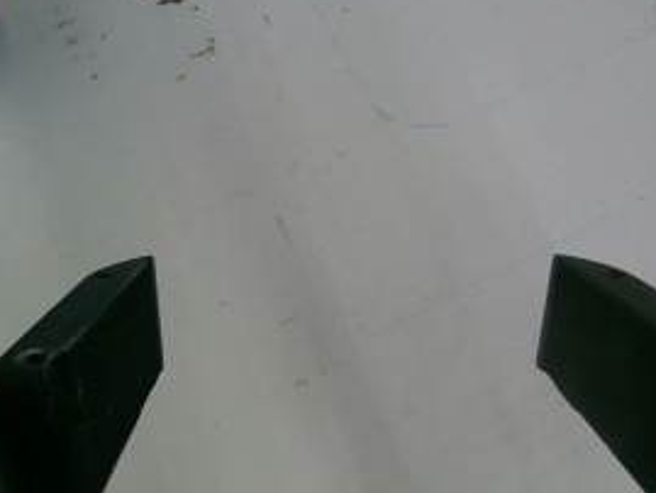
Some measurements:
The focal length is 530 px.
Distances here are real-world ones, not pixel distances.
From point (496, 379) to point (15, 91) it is 10 inches.
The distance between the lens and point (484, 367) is 9 inches.
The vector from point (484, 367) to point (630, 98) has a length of 6 inches.
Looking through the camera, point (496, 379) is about 9 inches away.
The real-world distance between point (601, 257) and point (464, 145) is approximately 3 inches.
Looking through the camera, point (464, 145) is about 10 inches away.
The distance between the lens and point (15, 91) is 10 inches.
